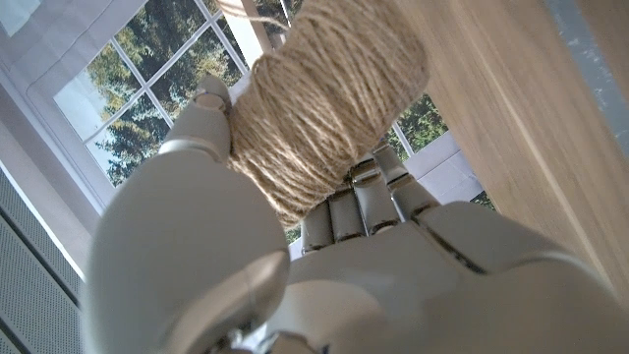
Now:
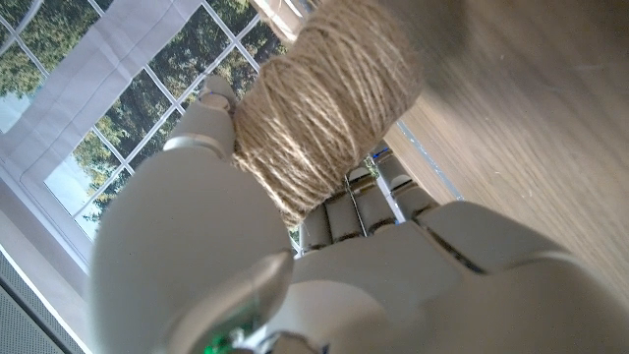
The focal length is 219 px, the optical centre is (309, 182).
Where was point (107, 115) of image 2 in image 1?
[129, 26]
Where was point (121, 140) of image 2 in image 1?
[143, 58]
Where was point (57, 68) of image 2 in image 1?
out of view
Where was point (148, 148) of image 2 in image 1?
[174, 72]
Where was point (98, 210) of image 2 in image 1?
[113, 139]
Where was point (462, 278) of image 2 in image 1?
on the gripper
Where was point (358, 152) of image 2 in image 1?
moved
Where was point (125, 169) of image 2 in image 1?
[145, 94]
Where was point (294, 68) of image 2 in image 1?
moved
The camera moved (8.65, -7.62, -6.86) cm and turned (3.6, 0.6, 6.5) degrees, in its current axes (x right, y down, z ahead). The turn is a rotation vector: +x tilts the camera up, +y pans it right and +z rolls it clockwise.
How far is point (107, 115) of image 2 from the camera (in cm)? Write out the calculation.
Match in image 1: (129, 26)
Lens distortion: small, but non-square pixels can throw off triangulation
Depth by eye ≈ 55.2 cm
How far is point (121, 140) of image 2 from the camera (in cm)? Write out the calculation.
Match in image 1: (143, 58)
Lens distortion: small, but non-square pixels can throw off triangulation
Depth by eye ≈ 55.5 cm
